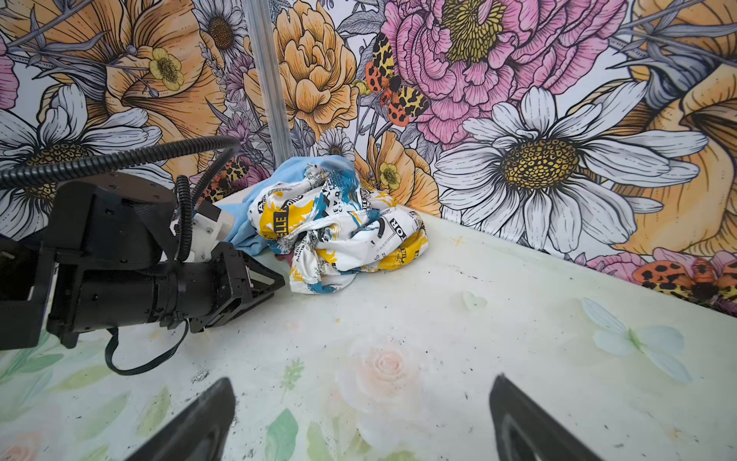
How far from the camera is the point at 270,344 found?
1.078 ft

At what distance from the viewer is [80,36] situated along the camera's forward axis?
419 mm

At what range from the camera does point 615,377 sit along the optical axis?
28.8cm

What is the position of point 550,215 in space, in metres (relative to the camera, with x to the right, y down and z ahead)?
(0.325, -0.044, 0.443)

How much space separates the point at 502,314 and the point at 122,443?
0.450 m

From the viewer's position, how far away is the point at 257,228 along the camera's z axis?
390 mm

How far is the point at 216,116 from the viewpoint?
24.37 inches

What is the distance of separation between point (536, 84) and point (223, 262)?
47.9 centimetres

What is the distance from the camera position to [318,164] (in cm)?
44.5

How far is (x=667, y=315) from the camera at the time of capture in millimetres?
348

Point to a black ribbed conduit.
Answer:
(119,158)

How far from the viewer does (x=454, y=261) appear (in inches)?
17.18

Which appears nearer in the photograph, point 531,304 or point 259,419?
point 259,419

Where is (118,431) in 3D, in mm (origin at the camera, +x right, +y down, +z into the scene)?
(-245, 177, 259)

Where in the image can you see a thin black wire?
[134,372]

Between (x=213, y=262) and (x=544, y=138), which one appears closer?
(x=213, y=262)

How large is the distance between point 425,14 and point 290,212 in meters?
0.375

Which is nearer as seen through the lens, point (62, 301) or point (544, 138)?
point (62, 301)

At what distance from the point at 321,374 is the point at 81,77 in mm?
601
